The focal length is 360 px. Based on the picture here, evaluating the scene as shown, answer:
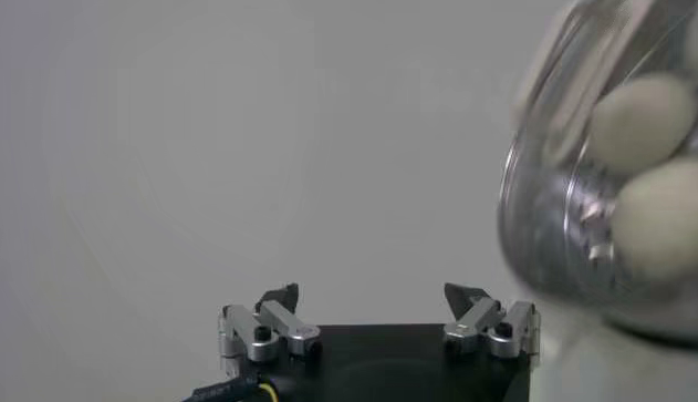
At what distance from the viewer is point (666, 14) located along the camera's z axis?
0.936 ft

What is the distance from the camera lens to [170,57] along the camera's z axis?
0.572m

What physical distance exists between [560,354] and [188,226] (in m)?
0.540

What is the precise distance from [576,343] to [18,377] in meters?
0.897

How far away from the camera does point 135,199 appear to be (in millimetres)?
603

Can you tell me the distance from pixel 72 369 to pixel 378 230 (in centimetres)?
60.3

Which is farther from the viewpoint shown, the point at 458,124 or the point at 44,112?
the point at 44,112

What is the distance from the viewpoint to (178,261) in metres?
0.606

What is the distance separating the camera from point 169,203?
0.598 meters

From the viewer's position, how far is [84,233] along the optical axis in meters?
0.617

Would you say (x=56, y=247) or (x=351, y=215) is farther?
(x=56, y=247)

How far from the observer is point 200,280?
1.987 feet

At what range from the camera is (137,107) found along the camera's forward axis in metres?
0.589

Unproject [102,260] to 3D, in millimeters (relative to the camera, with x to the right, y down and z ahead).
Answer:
(-422, 102, 620)

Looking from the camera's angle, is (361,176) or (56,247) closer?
(361,176)

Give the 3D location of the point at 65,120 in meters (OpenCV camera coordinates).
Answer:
(-0.467, -0.133, 0.599)

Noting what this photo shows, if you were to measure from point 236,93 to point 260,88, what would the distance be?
4.0cm
